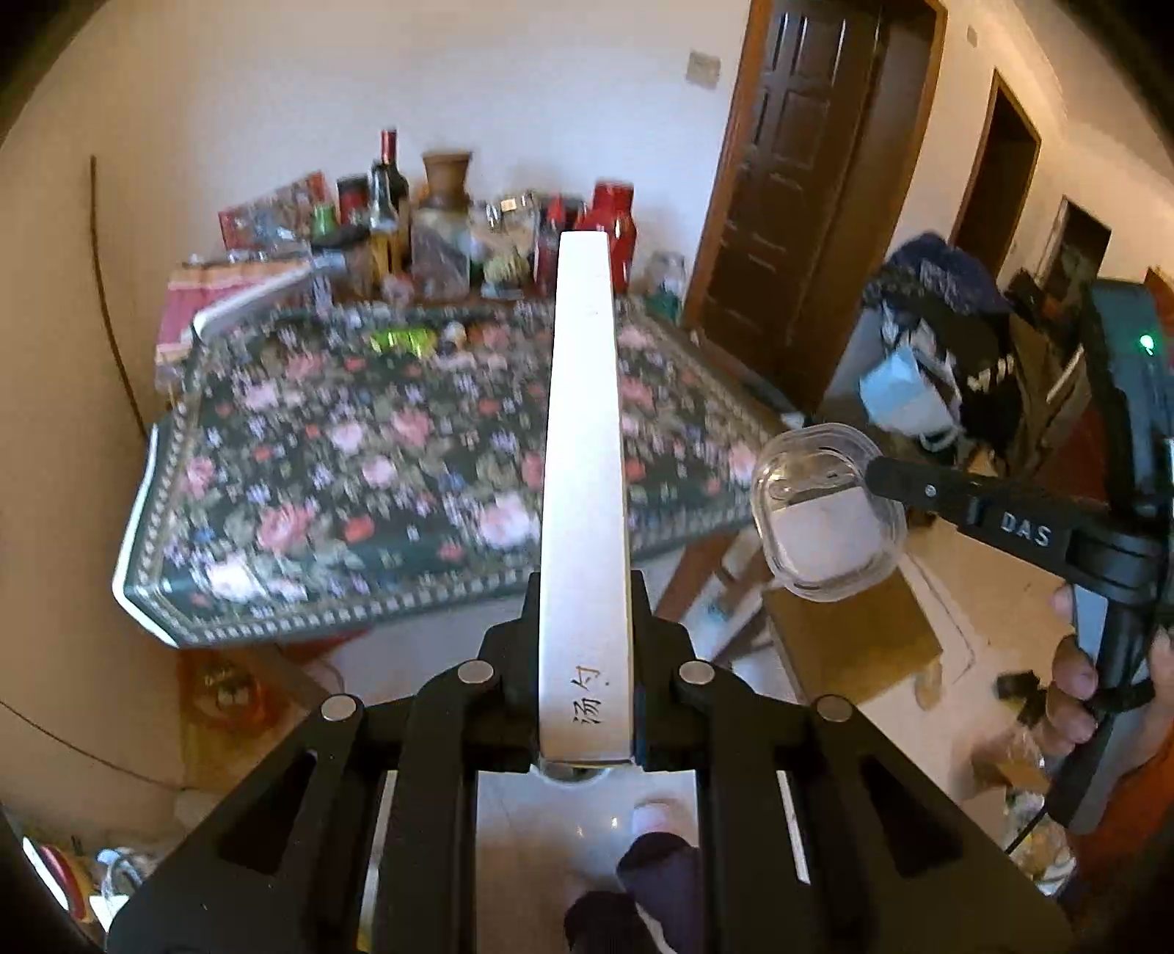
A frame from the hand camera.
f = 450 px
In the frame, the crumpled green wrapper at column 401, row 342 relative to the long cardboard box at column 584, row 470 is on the left.
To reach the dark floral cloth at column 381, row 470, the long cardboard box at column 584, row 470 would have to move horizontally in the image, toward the left.
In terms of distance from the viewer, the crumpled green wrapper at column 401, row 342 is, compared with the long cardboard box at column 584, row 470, farther.
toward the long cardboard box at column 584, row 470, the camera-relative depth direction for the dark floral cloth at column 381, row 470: closer
